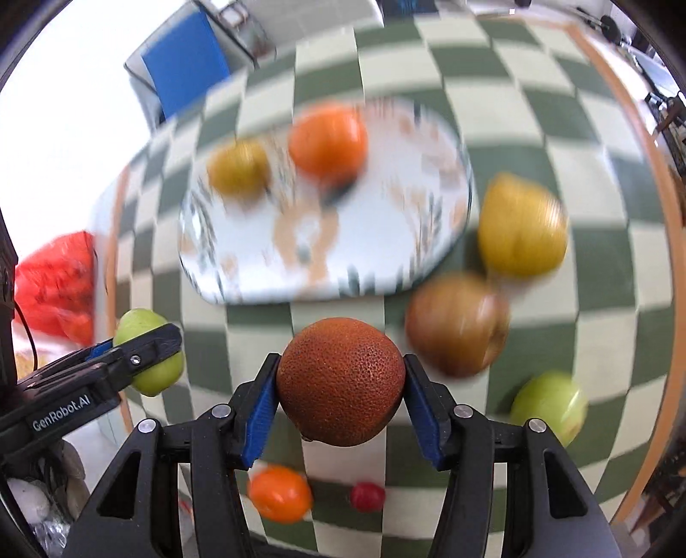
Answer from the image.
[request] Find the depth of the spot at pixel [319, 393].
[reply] approx. 3.3 inches
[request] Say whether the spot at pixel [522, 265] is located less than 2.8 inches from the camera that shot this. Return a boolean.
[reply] false
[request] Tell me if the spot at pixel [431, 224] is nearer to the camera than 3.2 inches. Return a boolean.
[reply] false
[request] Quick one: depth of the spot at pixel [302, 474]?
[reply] approx. 8.5 inches
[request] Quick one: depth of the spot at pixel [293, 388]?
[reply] approx. 3.5 inches
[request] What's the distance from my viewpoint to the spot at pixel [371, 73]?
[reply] approx. 8.0 inches
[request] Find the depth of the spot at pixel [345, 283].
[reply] approx. 7.1 inches
